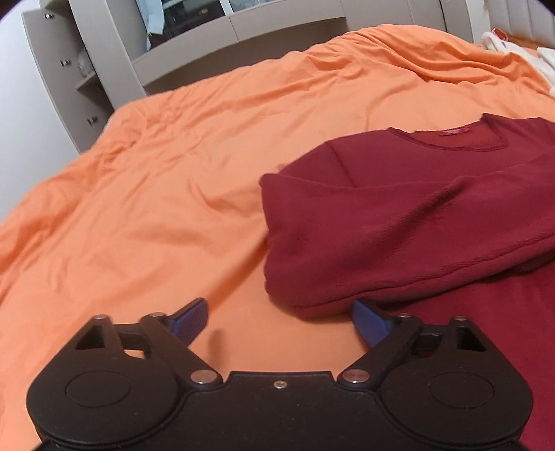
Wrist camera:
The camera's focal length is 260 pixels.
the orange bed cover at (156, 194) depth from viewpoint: 39.3 cm
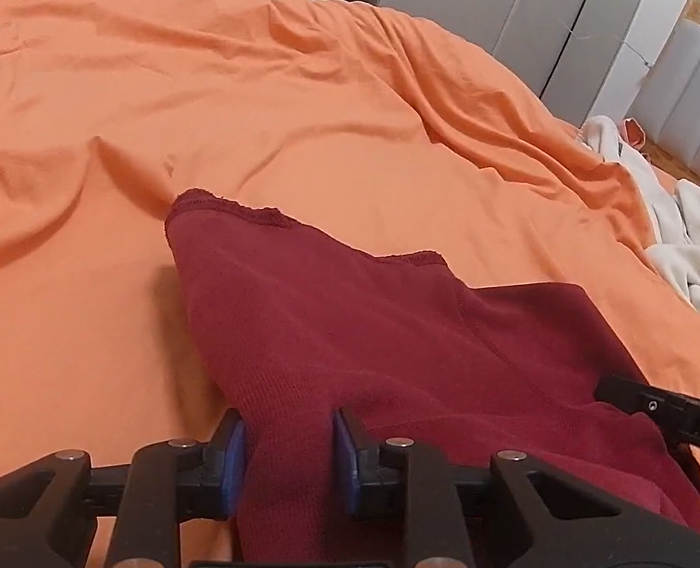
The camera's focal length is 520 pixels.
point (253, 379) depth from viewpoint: 16.5 cm
